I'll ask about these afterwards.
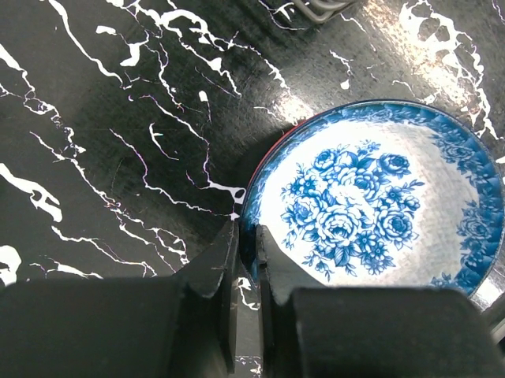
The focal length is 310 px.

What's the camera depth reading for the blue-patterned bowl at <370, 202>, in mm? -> That's 179 millimetres.
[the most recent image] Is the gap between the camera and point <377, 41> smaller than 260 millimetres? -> Yes.
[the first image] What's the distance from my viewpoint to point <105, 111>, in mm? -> The depth is 189 millimetres.
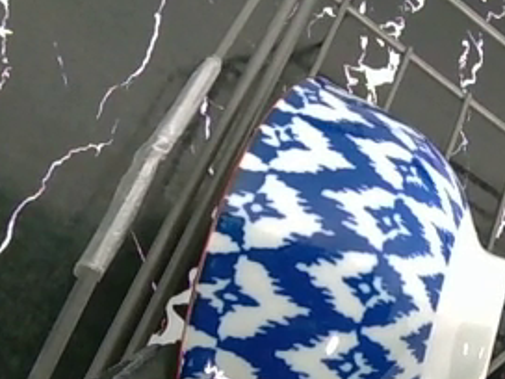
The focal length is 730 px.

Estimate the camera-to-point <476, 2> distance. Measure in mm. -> Somewhere near 324 millimetres.
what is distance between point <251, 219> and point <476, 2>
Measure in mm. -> The distance is about 227 millimetres.
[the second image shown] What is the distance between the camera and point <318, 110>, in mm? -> 161 millimetres from the camera.
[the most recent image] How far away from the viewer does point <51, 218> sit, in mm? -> It's 235 millimetres away.
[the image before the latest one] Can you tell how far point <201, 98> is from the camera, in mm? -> Around 192 millimetres.
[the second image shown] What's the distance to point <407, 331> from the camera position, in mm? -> It's roughly 140 millimetres from the lens.
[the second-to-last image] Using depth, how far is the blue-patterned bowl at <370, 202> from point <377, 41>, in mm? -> My estimate is 102 millimetres.
